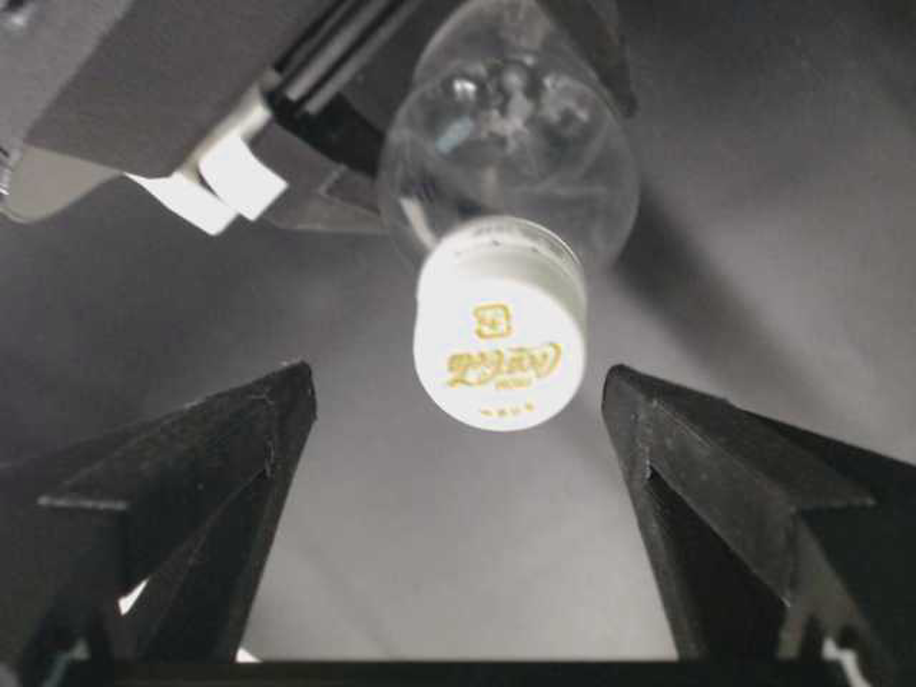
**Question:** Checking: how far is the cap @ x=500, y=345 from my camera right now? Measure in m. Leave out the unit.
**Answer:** 0.161

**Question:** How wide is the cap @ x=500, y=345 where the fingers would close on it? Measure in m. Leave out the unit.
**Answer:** 0.029

